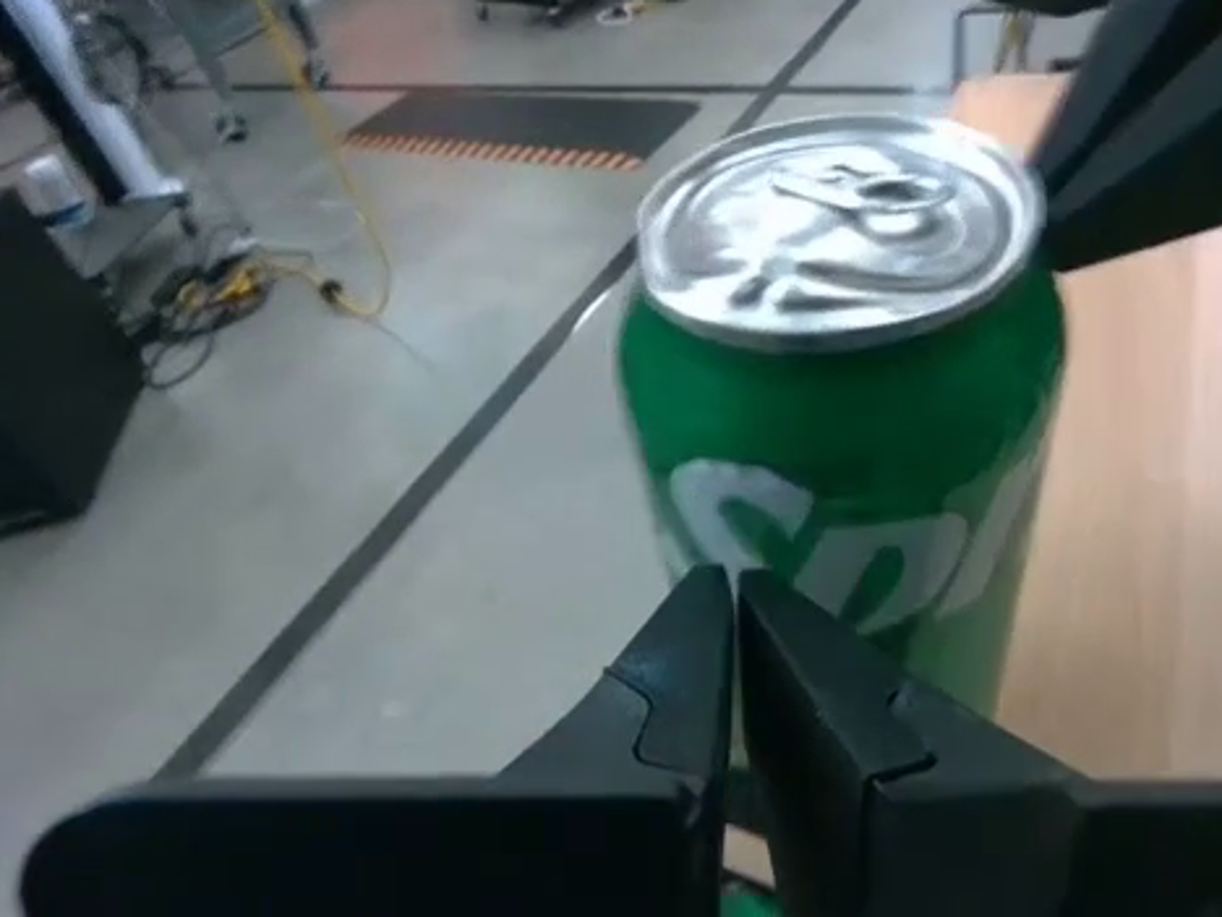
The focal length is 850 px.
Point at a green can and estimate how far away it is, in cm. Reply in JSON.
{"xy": [852, 406], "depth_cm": 9.8}
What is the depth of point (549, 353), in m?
2.028
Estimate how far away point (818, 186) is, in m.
0.110
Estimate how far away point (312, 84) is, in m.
3.812
